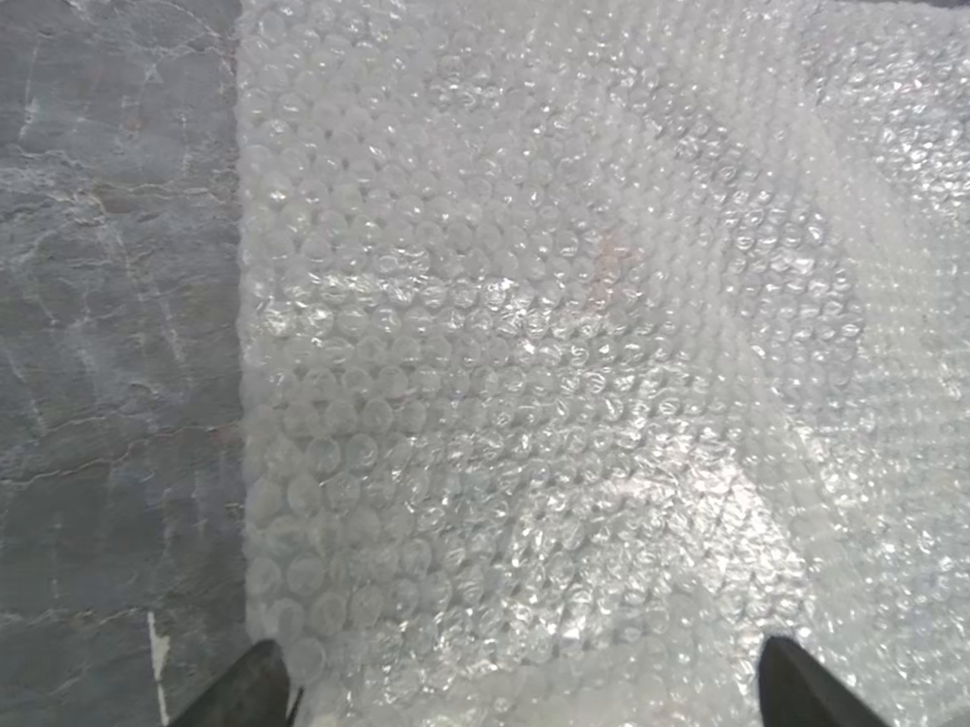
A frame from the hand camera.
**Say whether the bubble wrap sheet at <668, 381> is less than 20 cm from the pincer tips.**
yep

